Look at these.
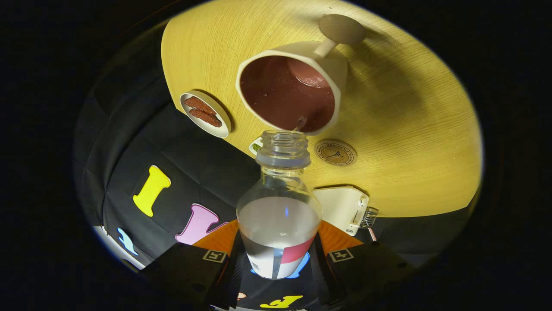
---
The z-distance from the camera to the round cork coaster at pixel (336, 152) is eleven inches.
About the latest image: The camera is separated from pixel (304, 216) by three inches.
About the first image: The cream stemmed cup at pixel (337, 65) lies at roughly three inches from the camera.
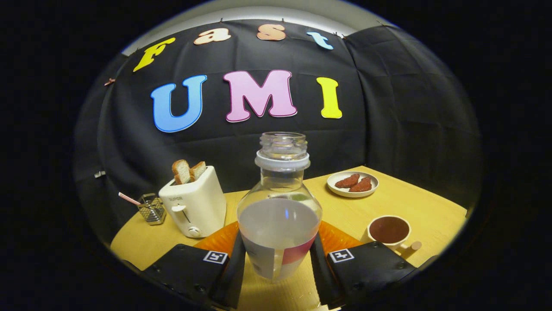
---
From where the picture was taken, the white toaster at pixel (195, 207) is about nine inches away.
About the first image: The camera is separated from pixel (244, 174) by twenty-five inches.
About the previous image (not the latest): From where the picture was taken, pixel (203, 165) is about twenty-three inches away.
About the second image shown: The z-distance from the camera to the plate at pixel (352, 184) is nineteen inches.
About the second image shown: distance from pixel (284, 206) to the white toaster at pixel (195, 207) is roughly ten inches
